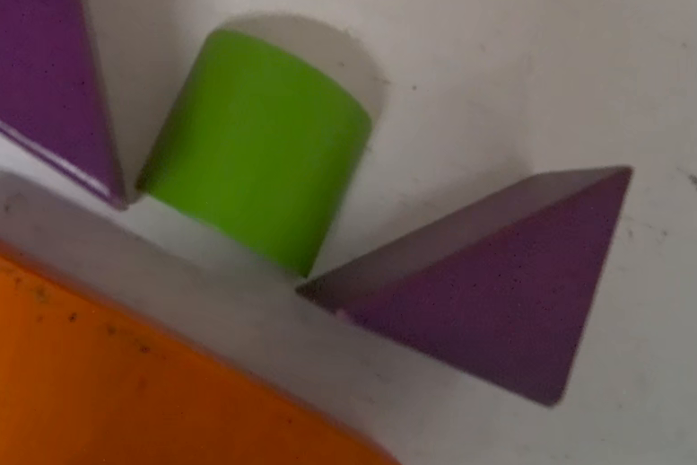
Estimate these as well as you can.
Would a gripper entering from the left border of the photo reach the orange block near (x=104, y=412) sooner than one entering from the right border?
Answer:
yes
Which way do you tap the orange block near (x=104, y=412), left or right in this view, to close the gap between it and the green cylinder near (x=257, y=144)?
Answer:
right
